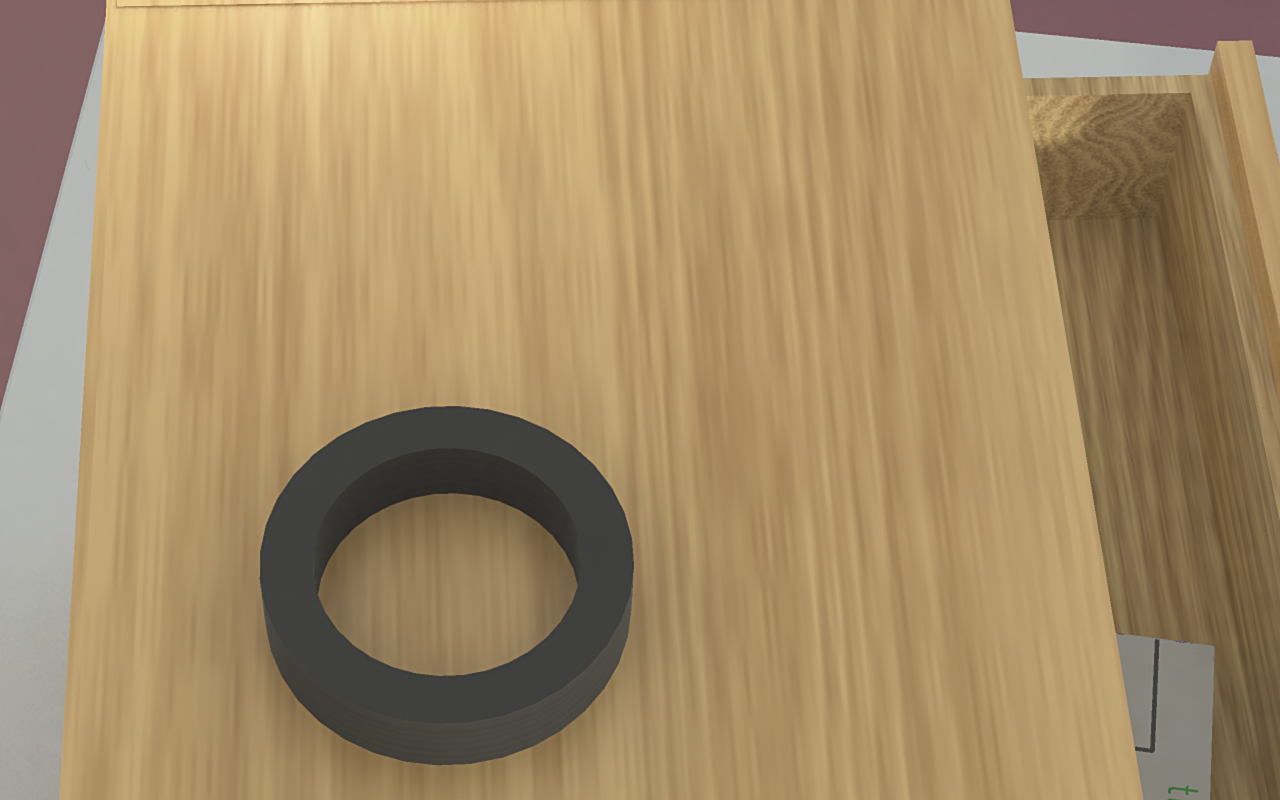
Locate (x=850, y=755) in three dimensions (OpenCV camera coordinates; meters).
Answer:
(0.059, 0.100, 0.862)

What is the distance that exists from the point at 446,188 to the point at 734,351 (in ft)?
0.360

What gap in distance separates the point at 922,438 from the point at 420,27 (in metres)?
0.226

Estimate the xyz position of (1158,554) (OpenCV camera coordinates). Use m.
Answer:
(0.174, 0.052, 1.026)

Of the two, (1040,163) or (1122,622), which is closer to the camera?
(1122,622)

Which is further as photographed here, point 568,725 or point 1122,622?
point 1122,622

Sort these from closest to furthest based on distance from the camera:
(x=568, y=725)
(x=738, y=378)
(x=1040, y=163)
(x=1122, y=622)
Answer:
1. (x=568, y=725)
2. (x=738, y=378)
3. (x=1122, y=622)
4. (x=1040, y=163)

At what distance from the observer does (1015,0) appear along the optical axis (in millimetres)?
2492

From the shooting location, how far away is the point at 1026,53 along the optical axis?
4.785 ft

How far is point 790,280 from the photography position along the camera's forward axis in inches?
37.70

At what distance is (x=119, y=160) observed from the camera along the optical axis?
97.6cm

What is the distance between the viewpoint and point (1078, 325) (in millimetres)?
1080

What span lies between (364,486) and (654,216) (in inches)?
5.71

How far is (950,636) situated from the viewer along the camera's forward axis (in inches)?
34.86

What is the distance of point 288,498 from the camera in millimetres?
876

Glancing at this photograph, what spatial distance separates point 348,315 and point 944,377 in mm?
184

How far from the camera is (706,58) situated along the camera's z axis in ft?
3.312

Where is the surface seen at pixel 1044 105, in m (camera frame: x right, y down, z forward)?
(0.139, -0.101, 1.054)

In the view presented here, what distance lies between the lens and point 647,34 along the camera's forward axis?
1.015m

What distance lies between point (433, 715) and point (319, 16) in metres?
0.282

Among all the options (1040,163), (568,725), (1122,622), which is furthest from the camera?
(1040,163)

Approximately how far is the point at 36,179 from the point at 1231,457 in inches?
59.26
